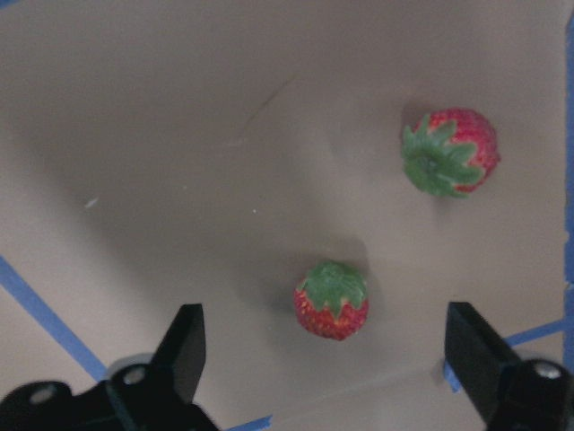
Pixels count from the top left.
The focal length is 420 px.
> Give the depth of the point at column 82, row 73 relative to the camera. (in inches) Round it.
5 in.
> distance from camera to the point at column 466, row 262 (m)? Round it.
0.20 m.
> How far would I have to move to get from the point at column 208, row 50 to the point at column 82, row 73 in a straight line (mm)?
41 mm.
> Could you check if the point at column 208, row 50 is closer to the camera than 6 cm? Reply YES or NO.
NO.
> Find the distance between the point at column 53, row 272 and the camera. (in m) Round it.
0.17 m.
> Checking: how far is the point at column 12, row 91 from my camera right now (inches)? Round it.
5 in.
